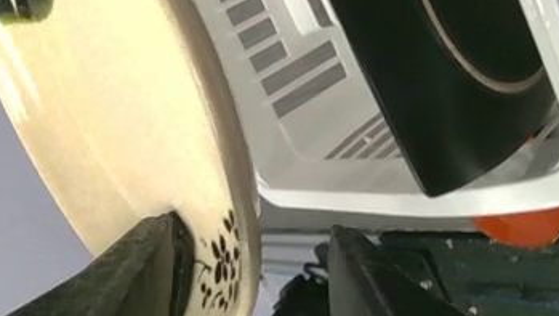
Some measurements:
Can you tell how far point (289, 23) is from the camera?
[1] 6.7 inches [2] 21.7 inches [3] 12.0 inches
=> 2
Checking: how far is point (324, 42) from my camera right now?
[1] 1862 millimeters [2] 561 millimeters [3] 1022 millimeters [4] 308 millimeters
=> 2
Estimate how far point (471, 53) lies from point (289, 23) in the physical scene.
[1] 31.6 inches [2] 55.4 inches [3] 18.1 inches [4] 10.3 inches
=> 4
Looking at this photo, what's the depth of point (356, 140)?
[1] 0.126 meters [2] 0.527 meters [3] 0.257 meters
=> 2
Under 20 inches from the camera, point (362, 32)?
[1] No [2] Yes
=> 2
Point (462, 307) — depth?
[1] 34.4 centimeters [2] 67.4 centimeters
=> 2
